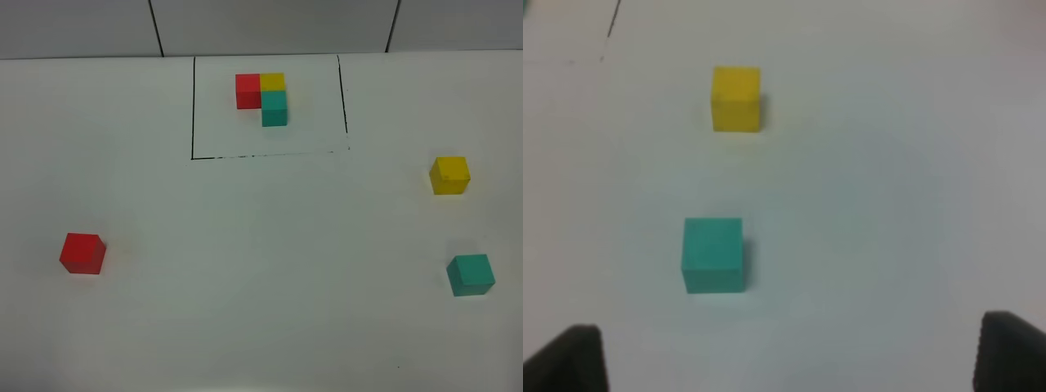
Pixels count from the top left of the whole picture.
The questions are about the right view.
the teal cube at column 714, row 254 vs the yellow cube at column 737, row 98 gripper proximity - the teal cube
